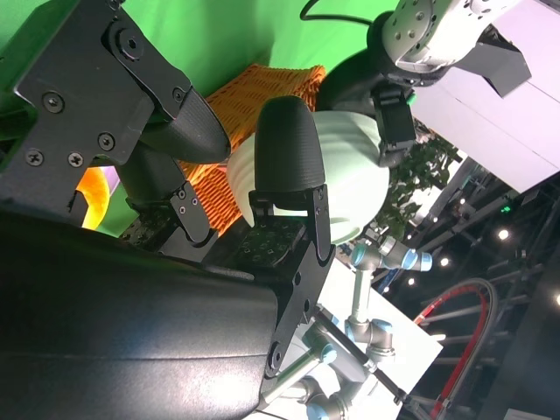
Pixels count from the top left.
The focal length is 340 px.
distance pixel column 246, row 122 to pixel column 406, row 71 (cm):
17
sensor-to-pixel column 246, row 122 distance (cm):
37
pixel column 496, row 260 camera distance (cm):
503
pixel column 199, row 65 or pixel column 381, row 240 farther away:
pixel column 381, row 240
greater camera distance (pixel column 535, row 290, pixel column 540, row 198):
pixel column 540, row 198
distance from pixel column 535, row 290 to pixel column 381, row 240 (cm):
371
